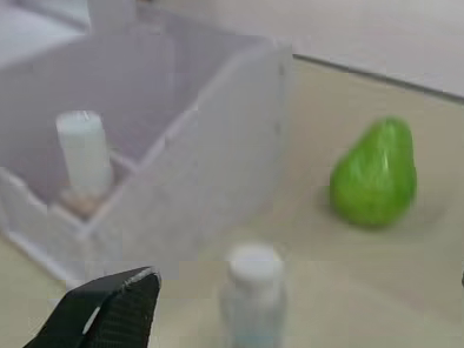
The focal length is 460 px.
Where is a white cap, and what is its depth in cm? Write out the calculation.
Position in the image: (256, 265)
Edges: (229, 266), (283, 266)
Size in the image = 283 - 229 = 54 px
True size ~ 2.3 cm
Distance = focal length * true size / size in the image = 460 * 2.3 / 54 = 19.6 cm
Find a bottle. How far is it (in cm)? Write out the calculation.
Position in the image: (253, 295)
Edges: (226, 328), (283, 328)
Size in the image = 283 - 226 = 57 px
True size ~ 2.7 cm
Distance = focal length * true size / size in the image = 460 * 2.7 / 57 = 21.8 cm
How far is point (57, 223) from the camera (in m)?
0.274
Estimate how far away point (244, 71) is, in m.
0.304
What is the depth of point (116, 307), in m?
0.076
